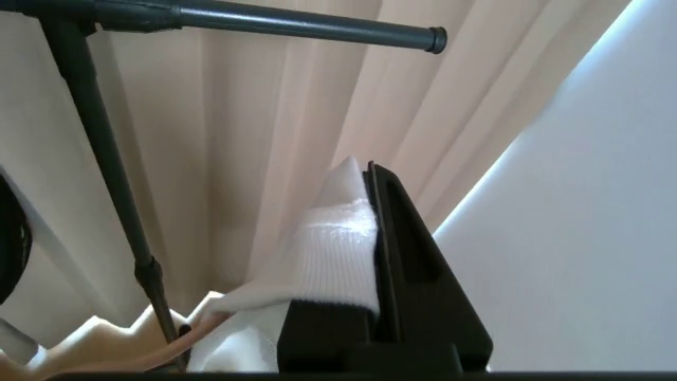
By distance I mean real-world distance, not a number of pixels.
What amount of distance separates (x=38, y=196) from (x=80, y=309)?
571 mm

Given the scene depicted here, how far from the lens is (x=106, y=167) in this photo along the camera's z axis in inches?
12.30

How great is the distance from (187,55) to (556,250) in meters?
1.002

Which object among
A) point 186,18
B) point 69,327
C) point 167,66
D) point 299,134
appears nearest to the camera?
point 186,18

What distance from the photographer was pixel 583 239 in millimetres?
874

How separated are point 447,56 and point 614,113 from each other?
446mm

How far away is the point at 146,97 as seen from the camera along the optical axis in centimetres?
53.5

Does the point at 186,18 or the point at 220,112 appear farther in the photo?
the point at 220,112

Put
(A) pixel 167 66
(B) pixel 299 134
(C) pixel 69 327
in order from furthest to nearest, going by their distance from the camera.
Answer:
(C) pixel 69 327 → (B) pixel 299 134 → (A) pixel 167 66

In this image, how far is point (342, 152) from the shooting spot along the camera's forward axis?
0.784m

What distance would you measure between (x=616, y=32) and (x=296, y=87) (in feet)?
2.365

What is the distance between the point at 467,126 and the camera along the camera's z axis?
0.848 m

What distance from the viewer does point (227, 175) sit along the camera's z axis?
29.19 inches

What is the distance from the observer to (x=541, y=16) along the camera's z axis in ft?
2.162

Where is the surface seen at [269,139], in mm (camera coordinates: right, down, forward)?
(-132, -102, 687)

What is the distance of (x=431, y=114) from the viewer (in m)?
0.771

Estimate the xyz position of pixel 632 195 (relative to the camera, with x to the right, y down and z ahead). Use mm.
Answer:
(684, 12, 774)

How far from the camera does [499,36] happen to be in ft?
2.209

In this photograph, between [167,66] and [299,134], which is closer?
[167,66]

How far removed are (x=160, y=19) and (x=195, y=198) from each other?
59.6 cm

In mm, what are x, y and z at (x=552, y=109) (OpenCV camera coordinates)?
(568, -210, 883)

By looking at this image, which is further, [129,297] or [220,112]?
[129,297]

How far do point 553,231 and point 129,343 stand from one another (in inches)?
52.34
